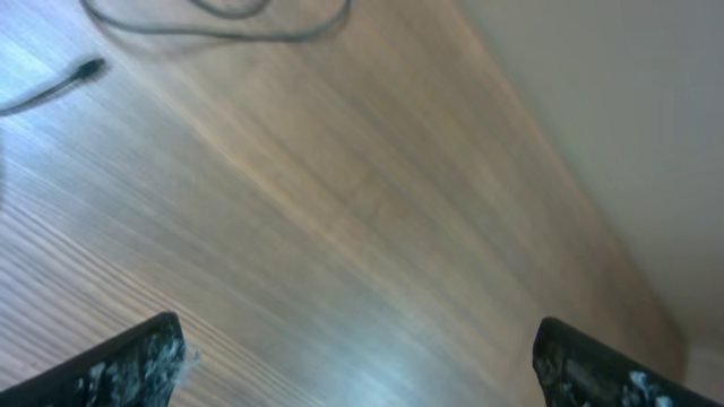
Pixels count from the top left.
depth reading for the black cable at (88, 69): 29 centimetres
